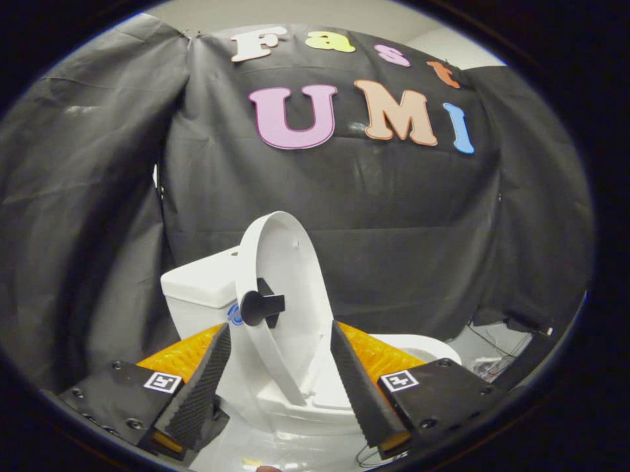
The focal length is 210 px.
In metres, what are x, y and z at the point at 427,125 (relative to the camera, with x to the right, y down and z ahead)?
(0.479, -0.516, 0.679)

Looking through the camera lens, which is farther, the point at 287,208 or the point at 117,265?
the point at 287,208

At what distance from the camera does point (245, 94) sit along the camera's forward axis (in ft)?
2.031

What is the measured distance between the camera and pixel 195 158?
639 mm

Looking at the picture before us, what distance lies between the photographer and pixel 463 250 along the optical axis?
0.838m

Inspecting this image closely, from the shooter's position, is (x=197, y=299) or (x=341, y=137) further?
(x=341, y=137)

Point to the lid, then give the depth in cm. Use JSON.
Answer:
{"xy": [281, 289], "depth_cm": 40.1}

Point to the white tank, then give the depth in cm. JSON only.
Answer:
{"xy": [201, 289], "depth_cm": 24.0}

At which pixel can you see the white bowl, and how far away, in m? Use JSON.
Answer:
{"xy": [419, 347], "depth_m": 0.461}

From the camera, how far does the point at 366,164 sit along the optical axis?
2.337 feet

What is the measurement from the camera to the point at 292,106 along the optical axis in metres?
0.640

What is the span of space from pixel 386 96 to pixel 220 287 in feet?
2.923

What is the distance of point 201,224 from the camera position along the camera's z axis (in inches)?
26.41

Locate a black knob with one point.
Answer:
(261, 306)

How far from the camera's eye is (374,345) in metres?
0.111

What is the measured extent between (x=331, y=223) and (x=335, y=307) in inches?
14.48

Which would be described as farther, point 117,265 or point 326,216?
point 326,216

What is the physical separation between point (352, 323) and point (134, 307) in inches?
30.69

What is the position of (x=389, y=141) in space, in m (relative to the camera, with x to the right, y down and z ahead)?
(0.286, -0.399, 0.692)

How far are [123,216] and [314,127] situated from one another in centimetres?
70.8

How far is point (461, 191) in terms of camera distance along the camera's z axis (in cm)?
78.1
